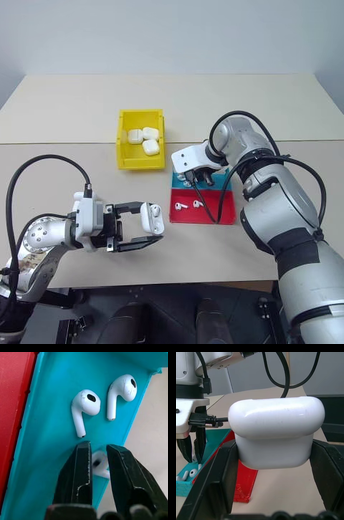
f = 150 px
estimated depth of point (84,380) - 9.1 cm
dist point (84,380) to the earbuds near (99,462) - 5.6 cm
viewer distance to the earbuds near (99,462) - 10.7 cm
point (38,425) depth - 8.8 cm
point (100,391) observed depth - 9.9 cm
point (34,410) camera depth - 8.5 cm
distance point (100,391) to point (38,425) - 4.6 cm
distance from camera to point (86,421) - 10.1 cm
